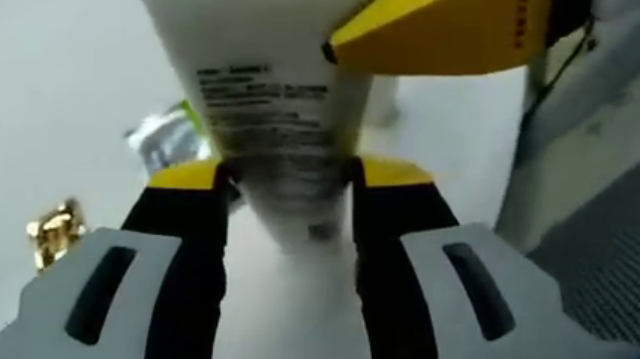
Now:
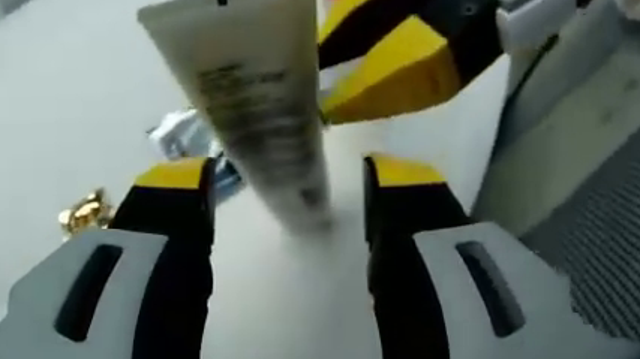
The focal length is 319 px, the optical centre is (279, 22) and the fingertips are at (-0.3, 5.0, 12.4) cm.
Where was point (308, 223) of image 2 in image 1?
[312, 250]
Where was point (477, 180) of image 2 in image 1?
[496, 202]
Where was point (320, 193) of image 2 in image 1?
[334, 227]
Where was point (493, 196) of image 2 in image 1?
[508, 218]
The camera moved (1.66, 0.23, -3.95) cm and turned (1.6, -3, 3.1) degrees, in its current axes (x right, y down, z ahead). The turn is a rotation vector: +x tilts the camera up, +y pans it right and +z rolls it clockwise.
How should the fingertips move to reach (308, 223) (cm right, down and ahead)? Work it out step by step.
Match in image 1: (312, 250)
Lens distortion: too large to triangulate
Estimated depth ~ 18.1 cm
Right of the camera ~ 1.9 cm
Down from the camera ~ 13.4 cm
From the fingertips = (right, down, depth) - fingertips = (1.9, 13.4, 18.1) - (-0.3, 5.0, 12.4) = (2.2, 8.4, 5.7) cm
If I closed now, would that point be between the fingertips? no
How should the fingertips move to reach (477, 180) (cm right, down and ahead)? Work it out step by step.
Match in image 1: (496, 202)
Lens distortion: too large to triangulate
Estimated depth ~ 18.5 cm
Right of the camera ~ 15.0 cm
Down from the camera ~ 11.9 cm
From the fingertips = (right, down, depth) - fingertips = (15.0, 11.9, 18.5) - (-0.3, 5.0, 12.4) = (15.3, 6.9, 6.1) cm
If I closed now, would that point be between the fingertips? no
